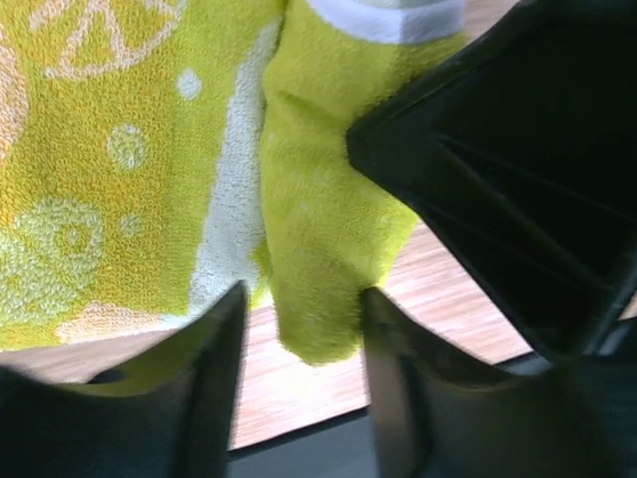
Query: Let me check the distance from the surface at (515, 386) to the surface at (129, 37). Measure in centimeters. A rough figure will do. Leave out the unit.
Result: 12
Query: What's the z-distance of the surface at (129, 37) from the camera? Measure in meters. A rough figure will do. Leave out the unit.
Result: 0.12
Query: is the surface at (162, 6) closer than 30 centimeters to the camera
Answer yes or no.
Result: Yes.
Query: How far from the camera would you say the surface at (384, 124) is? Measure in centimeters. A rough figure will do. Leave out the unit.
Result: 11
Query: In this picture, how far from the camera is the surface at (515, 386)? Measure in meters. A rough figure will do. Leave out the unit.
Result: 0.04
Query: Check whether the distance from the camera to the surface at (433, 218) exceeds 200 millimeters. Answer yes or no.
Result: No.
